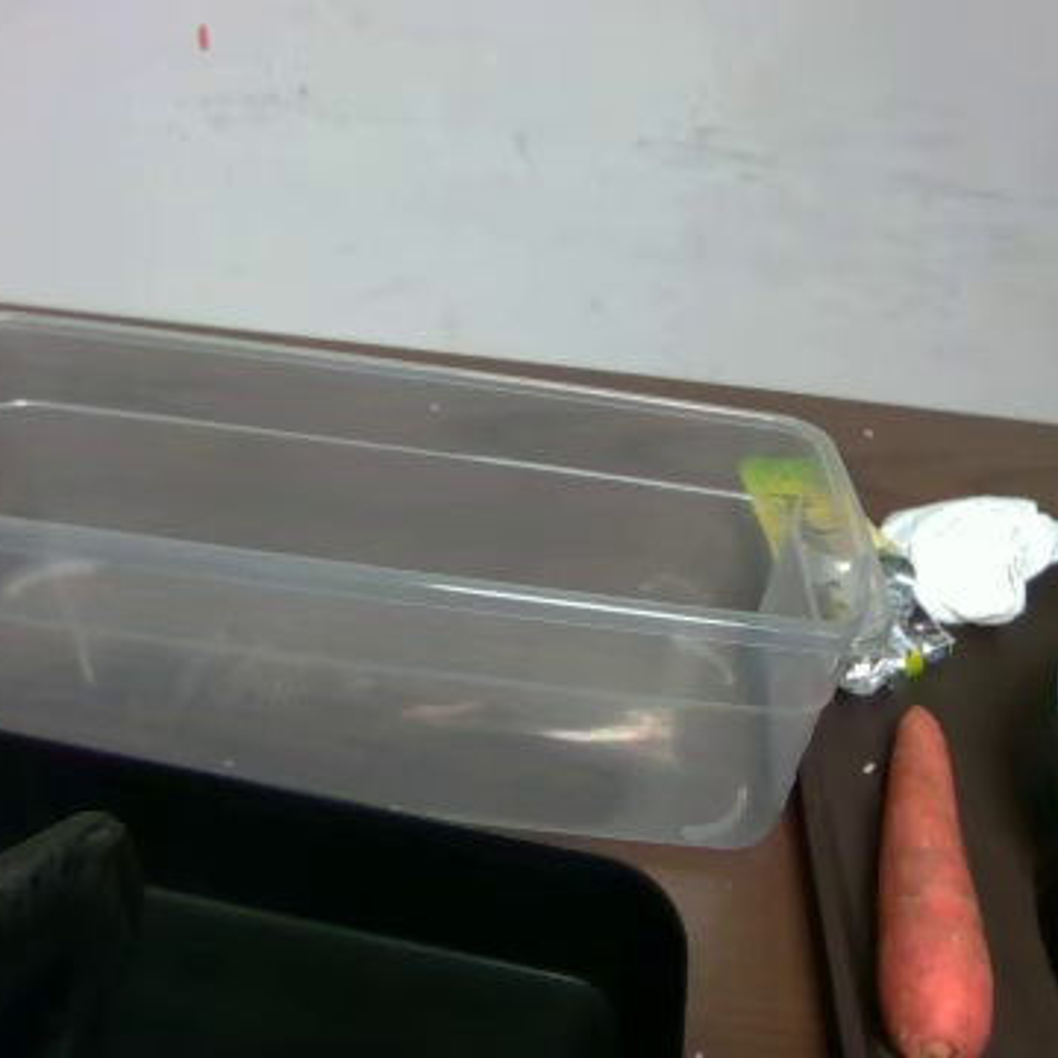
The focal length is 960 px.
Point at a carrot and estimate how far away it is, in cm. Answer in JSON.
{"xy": [933, 950], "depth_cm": 24.8}
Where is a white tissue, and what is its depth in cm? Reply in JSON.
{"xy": [985, 542], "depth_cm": 43.8}
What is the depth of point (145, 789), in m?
0.247
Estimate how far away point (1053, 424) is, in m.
0.634
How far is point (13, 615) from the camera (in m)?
0.261
